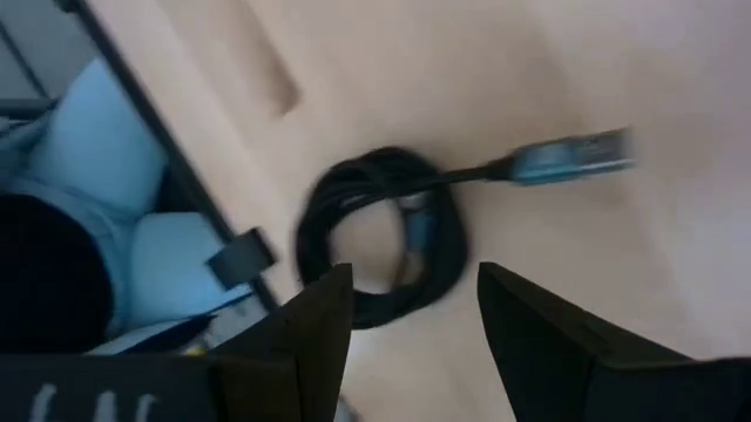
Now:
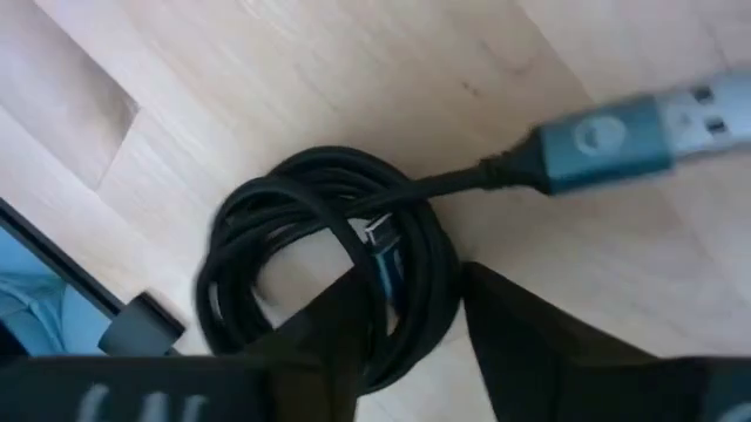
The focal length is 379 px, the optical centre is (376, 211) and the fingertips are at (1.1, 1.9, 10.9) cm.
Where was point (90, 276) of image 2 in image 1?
[219, 208]
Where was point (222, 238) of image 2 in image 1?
[319, 198]
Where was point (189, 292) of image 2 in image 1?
[287, 234]
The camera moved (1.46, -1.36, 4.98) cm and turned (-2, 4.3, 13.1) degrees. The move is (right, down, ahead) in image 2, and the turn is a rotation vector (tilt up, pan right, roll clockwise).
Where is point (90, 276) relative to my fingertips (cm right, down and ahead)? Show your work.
Same point in image 1: (219, 208)
Lens distortion: small
Corrected for the turn = (219, 208) rotated by (2, -4.3, -13.1) degrees = (187, 235)
Disparity in x = 187 - 90 = 97 px
Pixels from centre = 187 - 376 = -189 px
Depth = (focal length * move right - pixels from centre * move ahead) / disparity = (379 * 1.46 - (-189) * 4.98) / 97 = (553.34 - (-941.22)) / 97 = 1494.56 / 97 = 15.4 cm
Right of the camera = (x - centre x) * depth / focal length = (90 - 376) * 15.4 / 379 = -11.6 cm
Down from the camera = (y - centre y) * depth / focal length = (276 - 211) * 15.4 / 379 = 2.6 cm
From the fingertips = (right, down, depth) - fingertips = (-11.6, 2.6, 15.4) - (1.1, 1.9, 10.9) = (-12.7, 0.7, 4.5) cm
Between the fingers? no
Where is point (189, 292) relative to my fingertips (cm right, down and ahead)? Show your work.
Same point in image 1: (287, 234)
Lens distortion: small
Corrected for the turn = (287, 234) rotated by (2, -4.3, -13.1) degrees = (263, 244)
Disparity in x = 263 - 189 = 74 px
Pixels from centre = 263 - 376 = -113 px
Depth = (focal length * move right - pixels from centre * move ahead) / disparity = (379 * 1.46 - (-113) * 4.98) / 74 = (553.34 - (-562.74)) / 74 = 1116.08 / 74 = 15.1 cm
Right of the camera = (x - centre x) * depth / focal length = (189 - 376) * 15.1 / 379 = -7.5 cm
Down from the camera = (y - centre y) * depth / focal length = (292 - 211) * 15.1 / 379 = 3.2 cm
From the fingertips = (right, down, depth) - fingertips = (-7.5, 3.2, 15.1) - (1.1, 1.9, 10.9) = (-8.6, 1.3, 4.2) cm
Between the fingers? no
